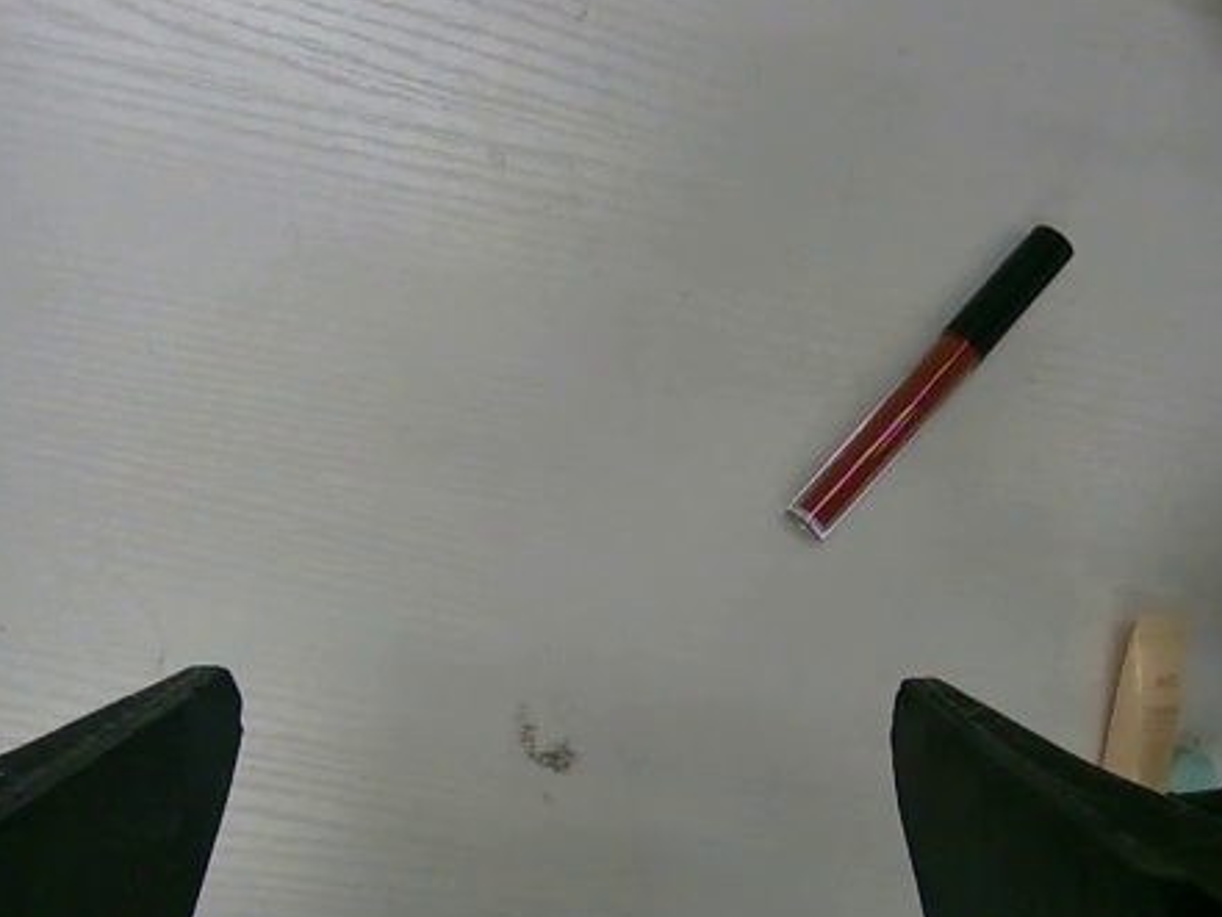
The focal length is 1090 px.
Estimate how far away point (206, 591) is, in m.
0.281
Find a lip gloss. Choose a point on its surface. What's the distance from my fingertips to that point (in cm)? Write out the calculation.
Where the fingertips would meet: pixel (558, 695), depth ~ 14.9 cm
Lip gloss: pixel (1037, 261), depth ~ 28.8 cm
Ahead = object depth - fingertip depth = 28.8 - 14.9 = 13.9 cm
Right of the fingertips ~ 12.3 cm
Down from the fingertips ~ -10.0 cm
Distance = sqrt(ahead**2 + right**2 + down**2) = sqrt(13.9**2 + 12.3**2 + (-10.0)**2) = 21.1 cm
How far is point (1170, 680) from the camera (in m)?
0.319
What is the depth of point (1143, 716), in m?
0.313
